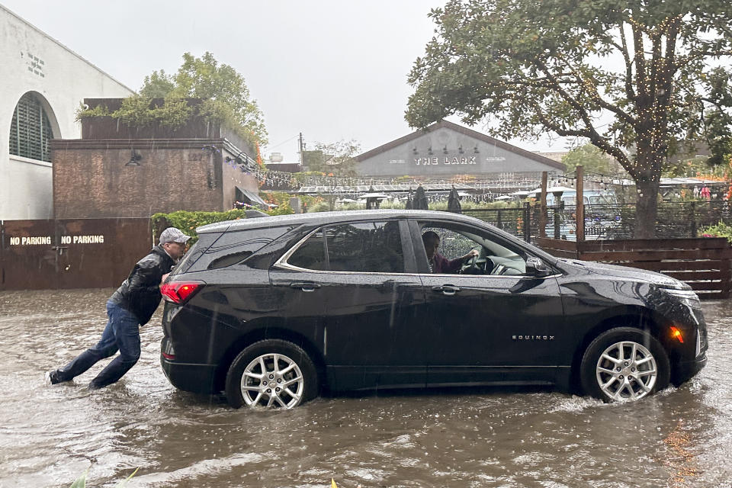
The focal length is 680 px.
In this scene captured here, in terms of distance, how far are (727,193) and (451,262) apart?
24.2m

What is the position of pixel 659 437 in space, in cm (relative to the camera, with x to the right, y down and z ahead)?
(206, 136, 480)

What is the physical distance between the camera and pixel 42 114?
27.3 m

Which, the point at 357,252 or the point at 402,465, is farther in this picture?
the point at 357,252

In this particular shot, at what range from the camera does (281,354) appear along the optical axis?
18.1 feet

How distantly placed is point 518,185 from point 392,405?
40.4 meters

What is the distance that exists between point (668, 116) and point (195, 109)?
14.2 metres

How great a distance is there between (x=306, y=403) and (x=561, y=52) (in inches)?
519

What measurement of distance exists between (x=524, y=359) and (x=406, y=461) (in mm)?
1675

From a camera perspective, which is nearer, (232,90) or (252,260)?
(252,260)

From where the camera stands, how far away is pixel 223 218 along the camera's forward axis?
1697cm

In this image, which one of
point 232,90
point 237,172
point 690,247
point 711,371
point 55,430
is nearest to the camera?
point 55,430

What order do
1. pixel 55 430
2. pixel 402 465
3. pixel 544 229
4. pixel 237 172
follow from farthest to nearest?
pixel 237 172 → pixel 544 229 → pixel 55 430 → pixel 402 465

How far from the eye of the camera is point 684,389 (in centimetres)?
605

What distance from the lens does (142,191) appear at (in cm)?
2131

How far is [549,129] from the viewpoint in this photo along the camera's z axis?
699 inches

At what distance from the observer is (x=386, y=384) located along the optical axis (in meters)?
5.62

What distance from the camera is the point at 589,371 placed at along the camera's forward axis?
5605 mm

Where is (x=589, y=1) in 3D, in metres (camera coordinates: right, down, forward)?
(4.61, -5.00, 14.10)

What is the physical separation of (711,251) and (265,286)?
970cm

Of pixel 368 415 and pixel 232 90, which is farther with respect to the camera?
pixel 232 90

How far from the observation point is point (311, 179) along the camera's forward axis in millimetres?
45250

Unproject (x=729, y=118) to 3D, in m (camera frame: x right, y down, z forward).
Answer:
(8.08, -2.79, 15.17)
